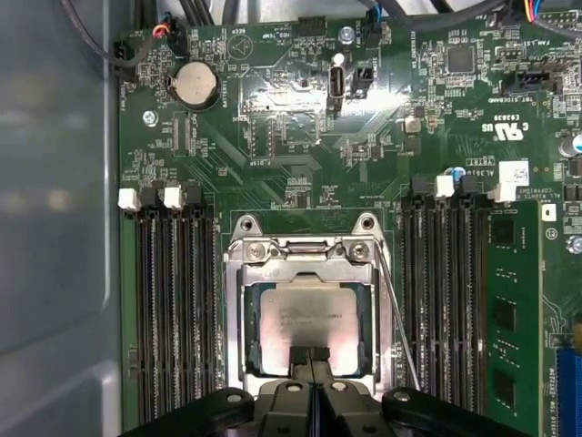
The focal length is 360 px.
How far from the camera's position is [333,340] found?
158mm

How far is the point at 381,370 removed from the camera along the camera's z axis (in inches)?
6.41

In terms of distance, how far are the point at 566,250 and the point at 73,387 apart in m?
0.218

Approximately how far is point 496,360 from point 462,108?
111 mm

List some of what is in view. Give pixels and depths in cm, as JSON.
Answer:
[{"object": "thin metal cpu cover", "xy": [305, 269], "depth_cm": 16.1}, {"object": "flat silvery cpu", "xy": [309, 314], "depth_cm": 15.9}]

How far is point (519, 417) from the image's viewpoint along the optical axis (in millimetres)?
137

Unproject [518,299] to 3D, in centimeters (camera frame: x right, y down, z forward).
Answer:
(8.8, 2.9, 13.7)

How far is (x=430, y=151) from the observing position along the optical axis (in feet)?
0.539

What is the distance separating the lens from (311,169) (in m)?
0.168

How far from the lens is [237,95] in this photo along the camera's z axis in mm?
171

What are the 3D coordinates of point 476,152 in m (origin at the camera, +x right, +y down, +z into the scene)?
(0.085, -0.032, 0.163)

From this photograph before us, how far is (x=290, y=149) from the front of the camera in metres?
0.169

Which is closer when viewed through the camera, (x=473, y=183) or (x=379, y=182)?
(x=473, y=183)

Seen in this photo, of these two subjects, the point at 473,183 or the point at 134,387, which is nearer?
the point at 473,183

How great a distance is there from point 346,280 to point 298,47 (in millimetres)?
110

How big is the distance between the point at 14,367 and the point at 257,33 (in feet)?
0.540

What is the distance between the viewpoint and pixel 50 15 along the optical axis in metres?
0.134
